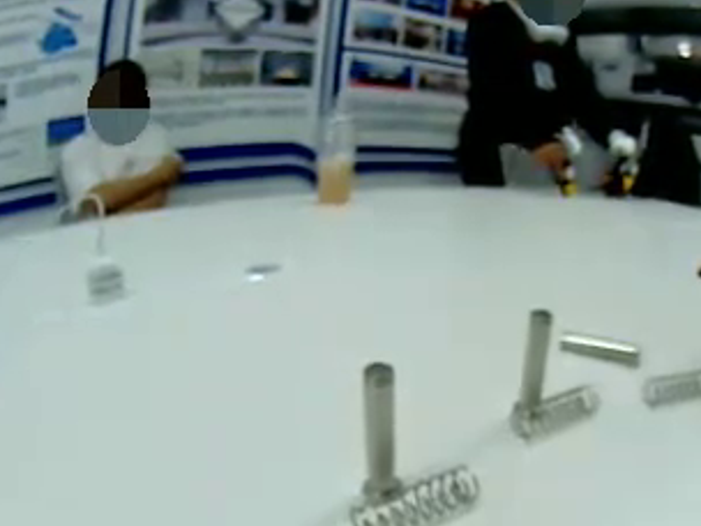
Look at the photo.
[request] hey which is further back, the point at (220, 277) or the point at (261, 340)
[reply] The point at (220, 277)
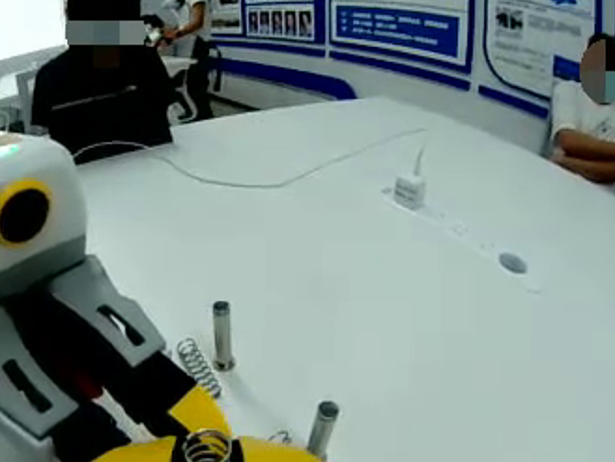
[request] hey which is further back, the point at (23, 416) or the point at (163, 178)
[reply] The point at (163, 178)
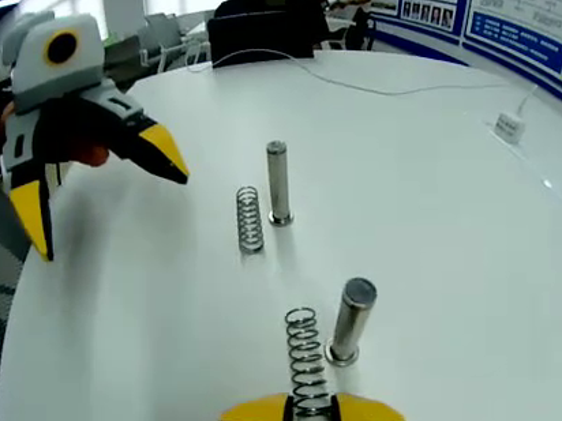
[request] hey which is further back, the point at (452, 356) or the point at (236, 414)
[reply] The point at (452, 356)
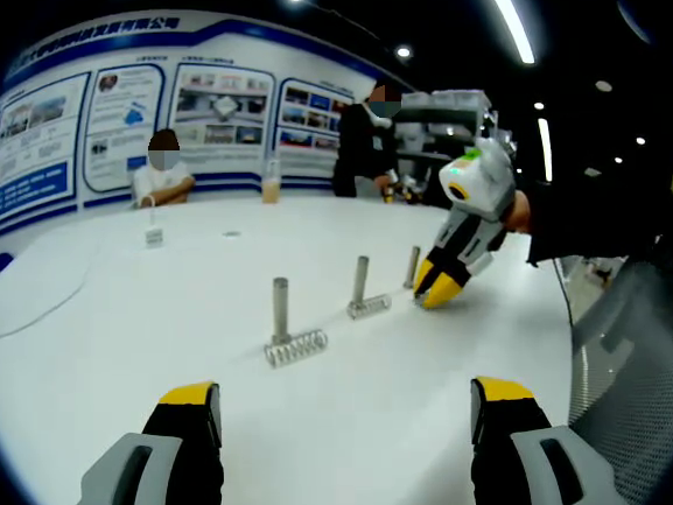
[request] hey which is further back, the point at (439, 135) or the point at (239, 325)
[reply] The point at (439, 135)
